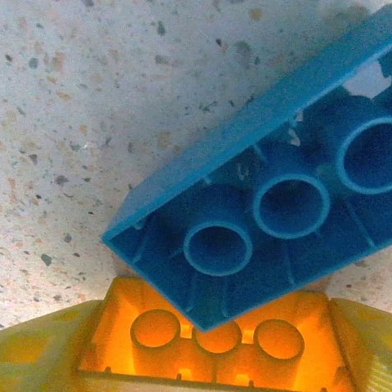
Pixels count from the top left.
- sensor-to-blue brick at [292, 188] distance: 2.4 inches
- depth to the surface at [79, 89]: 2.8 inches
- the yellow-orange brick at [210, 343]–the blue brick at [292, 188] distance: 1.7 inches
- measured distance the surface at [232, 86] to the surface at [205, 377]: 2.6 inches
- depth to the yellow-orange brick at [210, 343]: 3.0 inches
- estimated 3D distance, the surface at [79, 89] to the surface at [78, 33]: 0.4 inches
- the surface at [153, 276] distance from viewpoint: 2.5 inches
